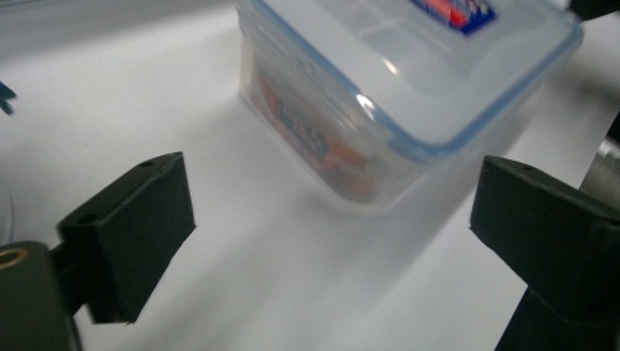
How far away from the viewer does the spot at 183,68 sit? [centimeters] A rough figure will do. 19
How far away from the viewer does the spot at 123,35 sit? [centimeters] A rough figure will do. 20
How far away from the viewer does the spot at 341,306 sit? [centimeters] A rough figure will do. 14
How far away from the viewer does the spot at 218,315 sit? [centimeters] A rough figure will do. 13
